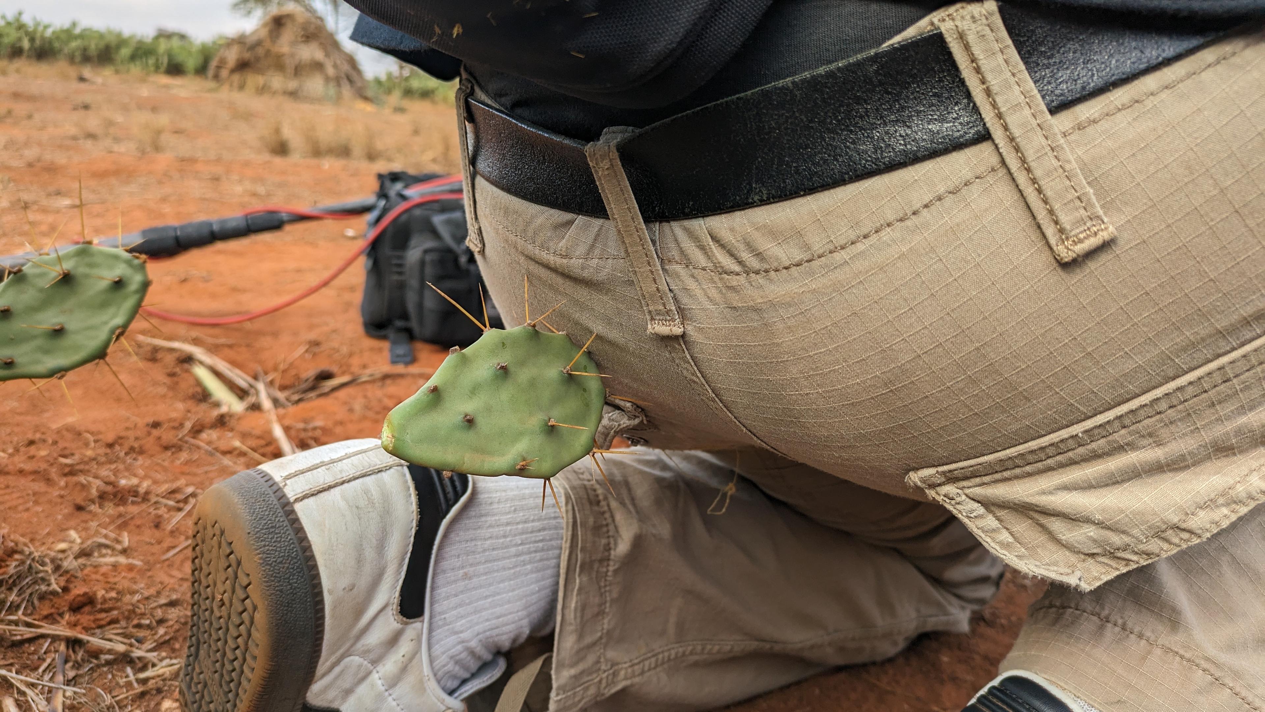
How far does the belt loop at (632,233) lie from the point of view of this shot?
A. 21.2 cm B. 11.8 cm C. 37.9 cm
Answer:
C. 37.9 cm
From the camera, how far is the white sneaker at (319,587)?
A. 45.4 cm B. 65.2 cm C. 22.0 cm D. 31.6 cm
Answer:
A. 45.4 cm
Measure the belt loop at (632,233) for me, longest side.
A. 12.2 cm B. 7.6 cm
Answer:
B. 7.6 cm
